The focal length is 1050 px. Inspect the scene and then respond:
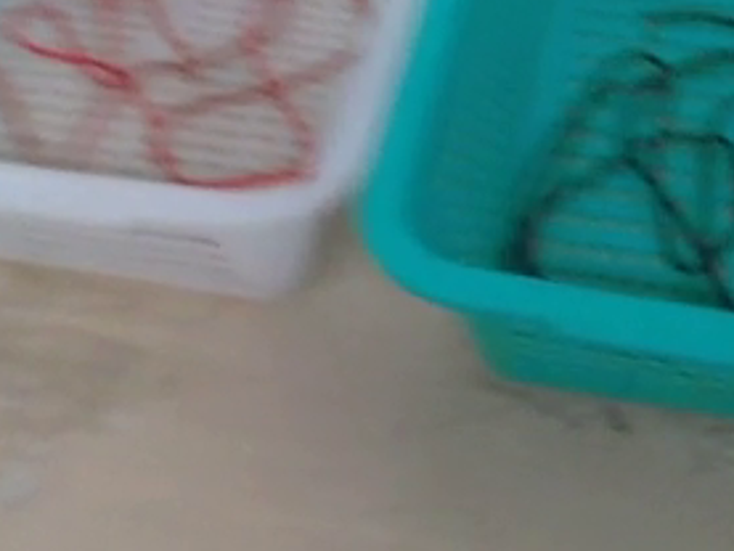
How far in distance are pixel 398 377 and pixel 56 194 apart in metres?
0.141

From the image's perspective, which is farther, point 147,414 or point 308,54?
point 308,54

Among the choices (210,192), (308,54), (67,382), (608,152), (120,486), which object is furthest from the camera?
(308,54)

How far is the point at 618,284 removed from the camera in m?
0.399

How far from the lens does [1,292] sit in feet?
1.378

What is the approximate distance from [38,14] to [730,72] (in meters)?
0.322

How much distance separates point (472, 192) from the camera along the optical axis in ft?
1.217

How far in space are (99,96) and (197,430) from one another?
6.75 inches

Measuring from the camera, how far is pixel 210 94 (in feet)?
1.525

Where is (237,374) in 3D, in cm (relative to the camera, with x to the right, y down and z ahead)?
(-4.8, 3.7, 39.2)

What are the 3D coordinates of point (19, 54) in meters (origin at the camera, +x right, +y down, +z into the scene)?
(-0.158, -0.101, 0.487)

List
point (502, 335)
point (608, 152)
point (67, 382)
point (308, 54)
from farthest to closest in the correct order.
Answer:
point (308, 54) → point (608, 152) → point (67, 382) → point (502, 335)

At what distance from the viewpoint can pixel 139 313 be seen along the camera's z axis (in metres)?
0.410

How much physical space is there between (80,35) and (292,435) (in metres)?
0.231

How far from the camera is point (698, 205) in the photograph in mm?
418

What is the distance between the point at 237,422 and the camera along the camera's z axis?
0.381 meters

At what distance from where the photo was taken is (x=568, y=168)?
1.419ft

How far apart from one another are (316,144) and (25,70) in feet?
0.468

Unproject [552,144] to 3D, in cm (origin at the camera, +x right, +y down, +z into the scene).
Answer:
(7.9, -5.6, 44.0)

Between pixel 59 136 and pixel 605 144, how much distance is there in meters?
0.234

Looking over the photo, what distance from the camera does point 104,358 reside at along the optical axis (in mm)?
399

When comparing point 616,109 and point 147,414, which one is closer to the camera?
point 147,414

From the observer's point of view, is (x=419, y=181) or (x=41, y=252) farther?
(x=41, y=252)
